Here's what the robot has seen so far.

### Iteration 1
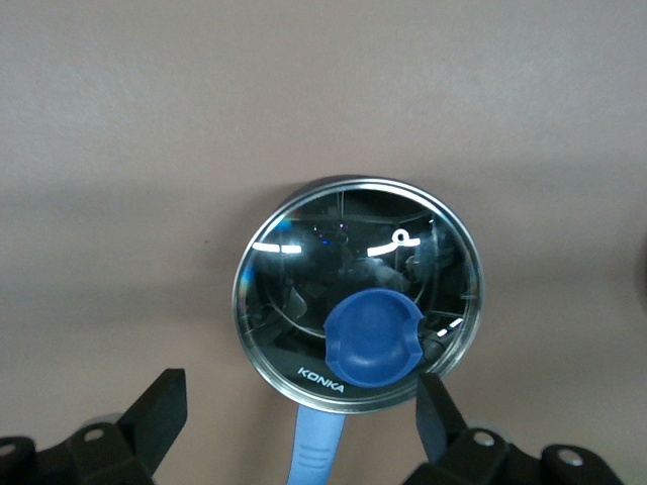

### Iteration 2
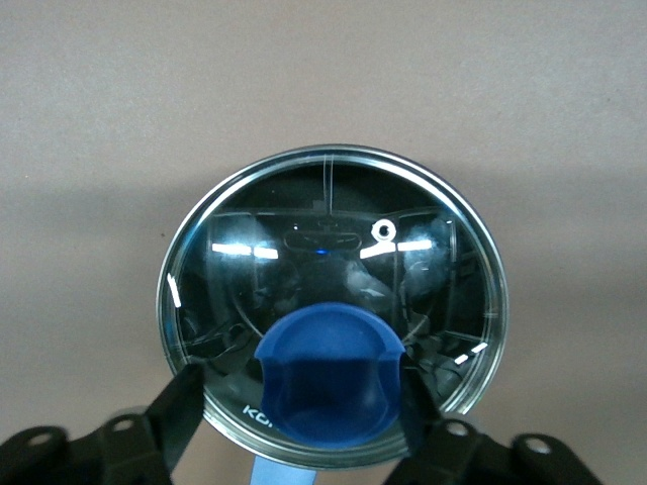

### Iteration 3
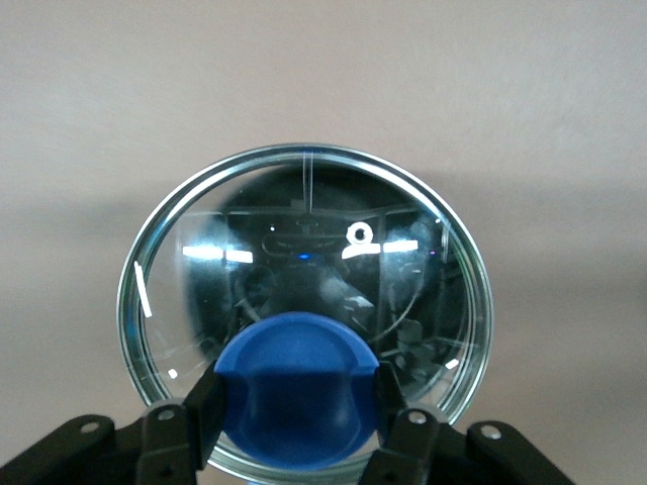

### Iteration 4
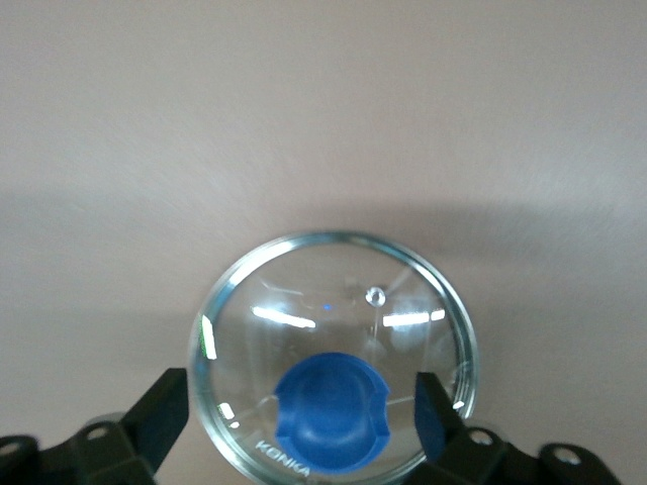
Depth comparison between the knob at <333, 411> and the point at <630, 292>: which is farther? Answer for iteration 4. The point at <630, 292>.
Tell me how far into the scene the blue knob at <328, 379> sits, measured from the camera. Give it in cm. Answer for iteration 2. 14.8 centimetres.
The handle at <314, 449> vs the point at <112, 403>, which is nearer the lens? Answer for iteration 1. The handle at <314, 449>.
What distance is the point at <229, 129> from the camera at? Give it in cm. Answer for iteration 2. 25.3 centimetres.
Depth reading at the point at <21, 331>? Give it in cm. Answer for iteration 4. 23.9 centimetres.
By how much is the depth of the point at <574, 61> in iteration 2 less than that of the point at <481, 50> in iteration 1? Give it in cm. 6.9 centimetres.
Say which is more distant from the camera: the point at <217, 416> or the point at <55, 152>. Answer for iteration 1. The point at <217, 416>.
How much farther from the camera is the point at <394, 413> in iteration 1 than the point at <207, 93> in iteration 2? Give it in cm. 14.2 centimetres.
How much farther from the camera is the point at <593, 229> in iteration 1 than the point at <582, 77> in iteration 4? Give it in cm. 13.7 centimetres.
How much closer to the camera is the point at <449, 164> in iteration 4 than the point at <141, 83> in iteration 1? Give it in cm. 6.9 centimetres.
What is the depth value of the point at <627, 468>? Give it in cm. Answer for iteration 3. 34.9 centimetres.
